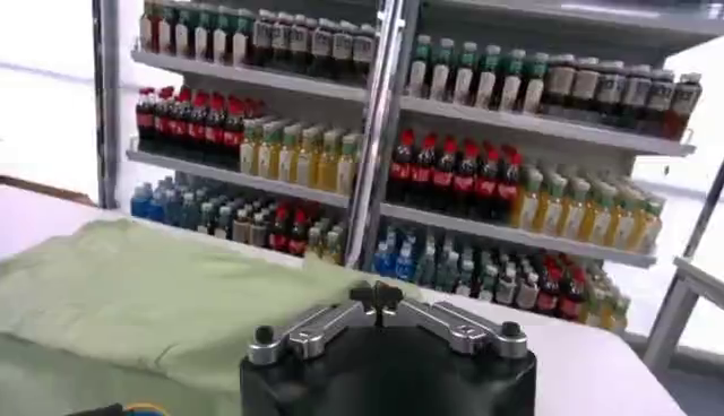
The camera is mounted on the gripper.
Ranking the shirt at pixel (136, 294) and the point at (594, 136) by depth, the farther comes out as the point at (594, 136).
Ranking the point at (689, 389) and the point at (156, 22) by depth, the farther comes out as the point at (689, 389).
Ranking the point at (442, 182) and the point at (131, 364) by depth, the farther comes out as the point at (442, 182).
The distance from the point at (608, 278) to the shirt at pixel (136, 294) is 1.5 metres.
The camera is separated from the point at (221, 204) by 1.5 metres.
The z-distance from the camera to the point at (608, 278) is 1.3 metres.
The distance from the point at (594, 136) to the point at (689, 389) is 1.5 metres.
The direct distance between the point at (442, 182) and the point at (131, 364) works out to 1.1 metres.
